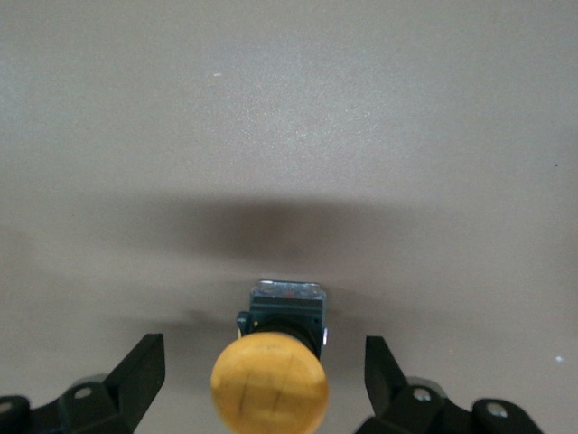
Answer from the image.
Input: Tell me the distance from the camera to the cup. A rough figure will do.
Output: The camera can't see the cup from here.
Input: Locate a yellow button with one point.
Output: <269, 383>
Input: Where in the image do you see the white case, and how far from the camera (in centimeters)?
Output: This image doesn't seem to have a white case in it.
